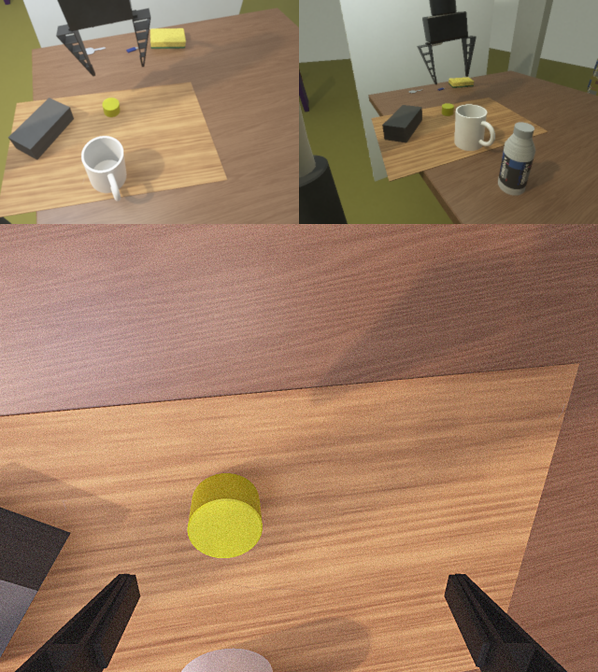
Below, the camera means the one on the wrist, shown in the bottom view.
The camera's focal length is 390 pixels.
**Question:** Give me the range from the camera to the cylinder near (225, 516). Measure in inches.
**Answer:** 8 inches

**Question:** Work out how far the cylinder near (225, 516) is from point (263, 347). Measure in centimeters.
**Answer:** 9 centimeters

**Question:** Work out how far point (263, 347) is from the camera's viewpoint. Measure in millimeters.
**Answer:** 191 millimeters

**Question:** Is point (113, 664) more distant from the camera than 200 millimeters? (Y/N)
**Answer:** Y

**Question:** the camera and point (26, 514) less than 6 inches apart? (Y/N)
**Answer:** N

